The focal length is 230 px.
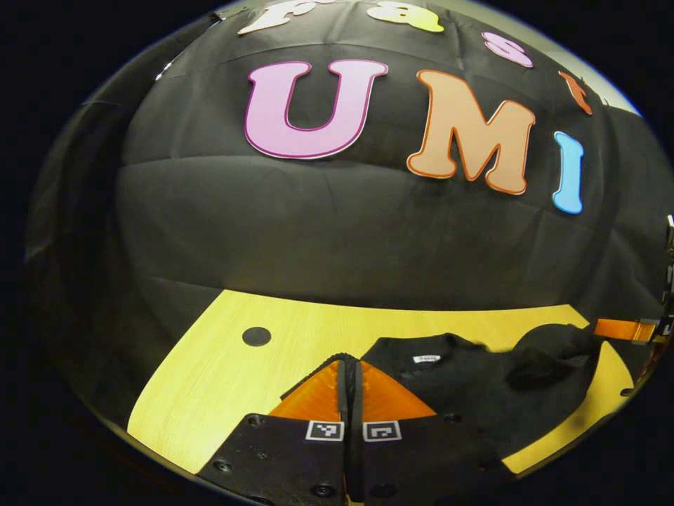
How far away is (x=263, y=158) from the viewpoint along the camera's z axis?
38.6cm

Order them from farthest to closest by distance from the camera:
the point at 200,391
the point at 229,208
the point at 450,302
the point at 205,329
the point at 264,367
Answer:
the point at 450,302 → the point at 229,208 → the point at 205,329 → the point at 264,367 → the point at 200,391

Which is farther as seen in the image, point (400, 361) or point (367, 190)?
point (367, 190)

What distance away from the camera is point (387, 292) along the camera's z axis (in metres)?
0.490

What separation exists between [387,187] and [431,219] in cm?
11.9

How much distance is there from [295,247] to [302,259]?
32 millimetres

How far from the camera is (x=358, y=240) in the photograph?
444 mm

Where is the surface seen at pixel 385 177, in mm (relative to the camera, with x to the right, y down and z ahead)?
(91, -164, 394)

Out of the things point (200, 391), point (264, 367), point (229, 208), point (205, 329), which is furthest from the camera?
point (229, 208)

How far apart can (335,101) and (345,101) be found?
19 mm

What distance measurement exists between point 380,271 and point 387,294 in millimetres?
69

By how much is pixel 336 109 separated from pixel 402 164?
17.8 centimetres

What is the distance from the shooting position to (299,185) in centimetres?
40.4

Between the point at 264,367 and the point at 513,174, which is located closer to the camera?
the point at 264,367

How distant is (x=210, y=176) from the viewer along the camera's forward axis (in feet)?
1.290

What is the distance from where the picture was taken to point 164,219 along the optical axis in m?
0.420

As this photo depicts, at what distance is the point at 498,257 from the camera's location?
1.514 ft

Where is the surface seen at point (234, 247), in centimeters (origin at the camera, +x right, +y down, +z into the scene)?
(-22.2, -1.5, 44.7)

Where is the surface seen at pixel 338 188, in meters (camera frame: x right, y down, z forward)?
(0.002, -0.138, 0.406)

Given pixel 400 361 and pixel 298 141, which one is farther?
pixel 298 141

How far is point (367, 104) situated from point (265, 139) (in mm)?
214

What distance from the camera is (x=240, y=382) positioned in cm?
24.0

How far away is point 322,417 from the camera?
0.226 ft
